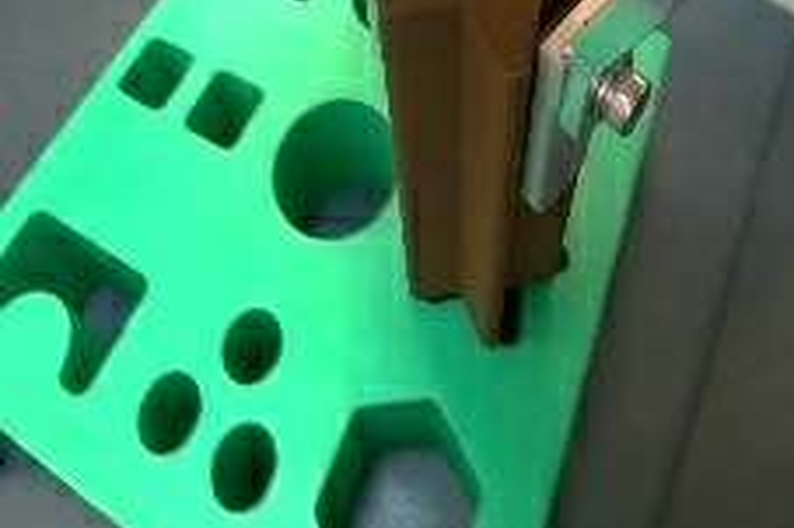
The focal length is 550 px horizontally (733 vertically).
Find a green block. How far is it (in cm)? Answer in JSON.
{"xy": [201, 340], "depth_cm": 19.7}
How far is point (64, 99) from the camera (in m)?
0.31
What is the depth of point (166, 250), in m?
0.21
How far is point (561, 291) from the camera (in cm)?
20.1
